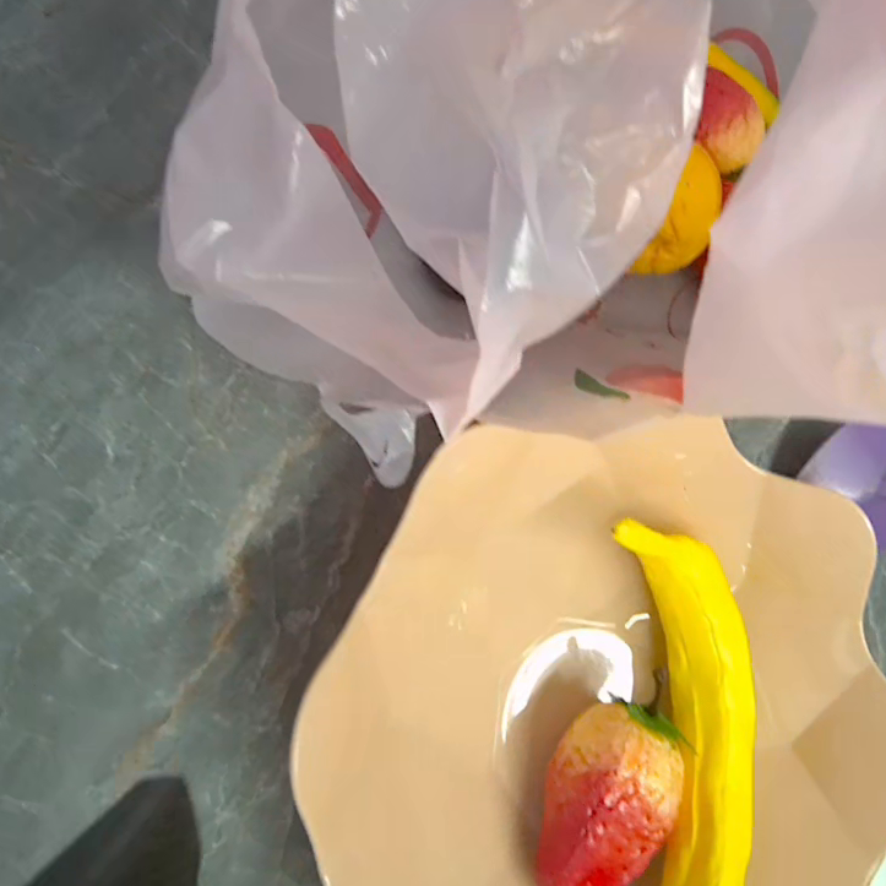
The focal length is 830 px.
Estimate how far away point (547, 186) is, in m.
0.210
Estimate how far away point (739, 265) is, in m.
0.185
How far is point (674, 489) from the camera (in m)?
0.344
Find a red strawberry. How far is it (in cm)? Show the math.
Pixel: (607, 811)
Endpoints: (541, 793), (673, 830)
Size in pixels = sqrt((673 - 541)^2 + (830 - 793)^2) = 137 px
True size ≈ 4.9 cm
Depth = focal length * true size / size in pixels = 830 * 4.9 / 137 = 29.7 cm
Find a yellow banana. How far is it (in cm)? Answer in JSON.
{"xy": [702, 778], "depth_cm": 30.3}
